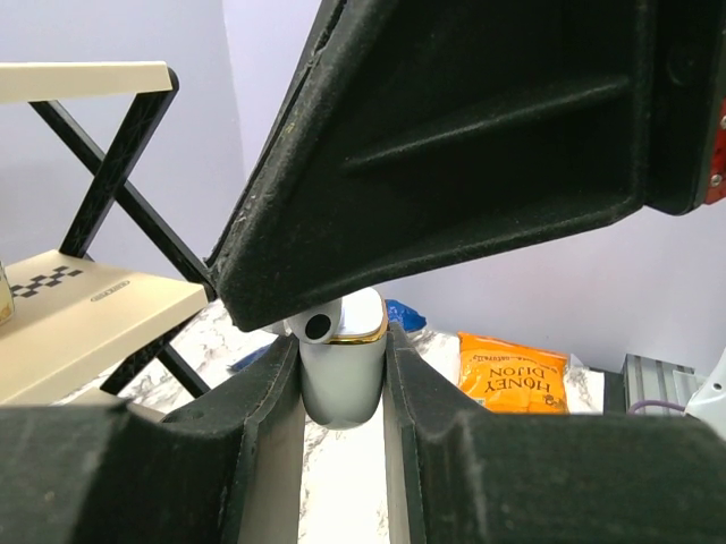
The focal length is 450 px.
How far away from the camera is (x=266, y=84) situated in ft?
2.638

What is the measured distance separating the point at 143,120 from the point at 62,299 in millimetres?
195

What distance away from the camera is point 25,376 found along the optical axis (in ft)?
1.036

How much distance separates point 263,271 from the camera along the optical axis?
81 mm

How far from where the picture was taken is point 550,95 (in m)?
0.073

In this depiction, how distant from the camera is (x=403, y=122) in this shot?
0.075 metres

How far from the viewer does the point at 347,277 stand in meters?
0.087

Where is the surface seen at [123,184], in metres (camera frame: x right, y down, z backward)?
(-0.249, -0.096, -0.451)

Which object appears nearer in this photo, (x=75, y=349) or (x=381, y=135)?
(x=381, y=135)

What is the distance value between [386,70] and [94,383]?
0.726 meters

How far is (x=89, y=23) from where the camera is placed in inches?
23.20

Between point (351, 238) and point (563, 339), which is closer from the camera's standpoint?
point (351, 238)

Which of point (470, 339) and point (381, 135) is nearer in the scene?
point (381, 135)

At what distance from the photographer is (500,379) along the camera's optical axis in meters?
0.613

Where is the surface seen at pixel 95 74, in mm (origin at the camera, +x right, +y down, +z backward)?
(-189, -142, -306)

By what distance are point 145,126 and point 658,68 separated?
0.412m

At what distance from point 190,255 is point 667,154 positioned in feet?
1.496
